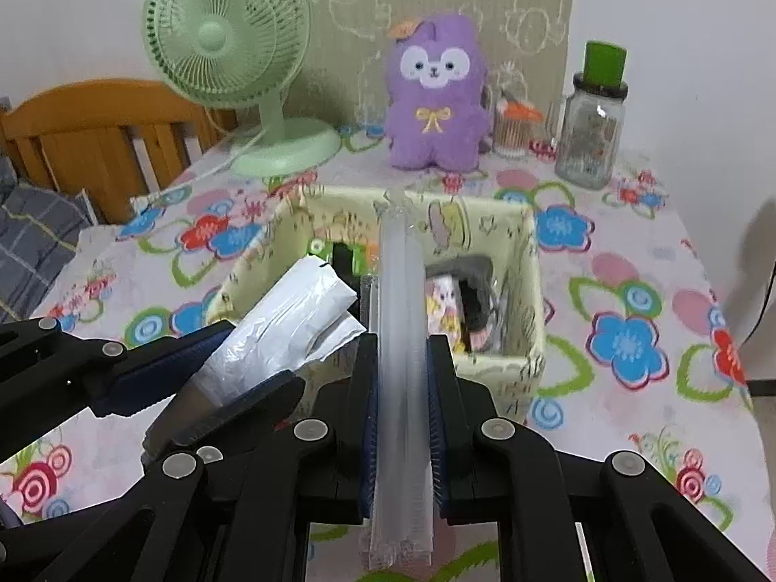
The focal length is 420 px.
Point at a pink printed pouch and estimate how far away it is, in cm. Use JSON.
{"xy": [445, 304], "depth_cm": 26.9}
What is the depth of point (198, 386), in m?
0.121
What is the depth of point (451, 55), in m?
0.514
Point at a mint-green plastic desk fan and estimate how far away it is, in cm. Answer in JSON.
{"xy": [229, 36], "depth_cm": 39.6}
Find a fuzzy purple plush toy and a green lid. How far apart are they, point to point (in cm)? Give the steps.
Fuzzy purple plush toy: pixel (437, 94), depth ≈ 50.9 cm
Green lid: pixel (605, 64), depth ≈ 42.4 cm
Difference in the image plane ≈ 19.6 cm
Depth difference = 50.9 - 42.4 = 8.5 cm
Distance = sqrt(difference in the image plane^2 + depth difference^2) = sqrt(19.6^2 + 8.5^2) = 21.4 cm
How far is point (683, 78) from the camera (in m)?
0.508
